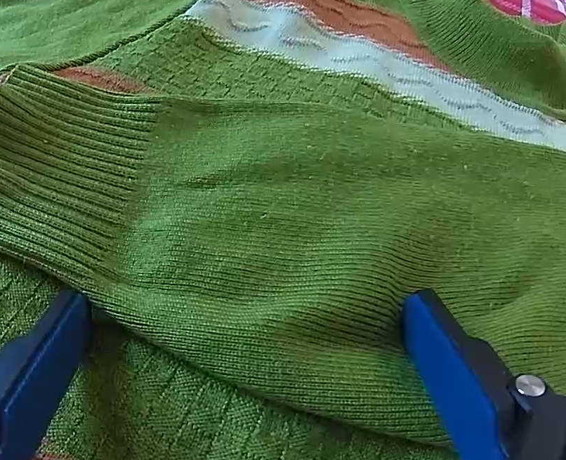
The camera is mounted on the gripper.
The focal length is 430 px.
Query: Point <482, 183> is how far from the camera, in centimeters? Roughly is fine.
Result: 14 centimeters
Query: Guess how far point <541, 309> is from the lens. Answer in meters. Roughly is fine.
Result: 0.11 meters
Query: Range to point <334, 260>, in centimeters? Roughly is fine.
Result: 12 centimeters
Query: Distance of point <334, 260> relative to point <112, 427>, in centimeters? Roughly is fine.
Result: 7 centimeters
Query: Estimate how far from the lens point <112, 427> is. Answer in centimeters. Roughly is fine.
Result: 9 centimeters
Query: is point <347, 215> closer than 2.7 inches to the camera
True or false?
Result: false
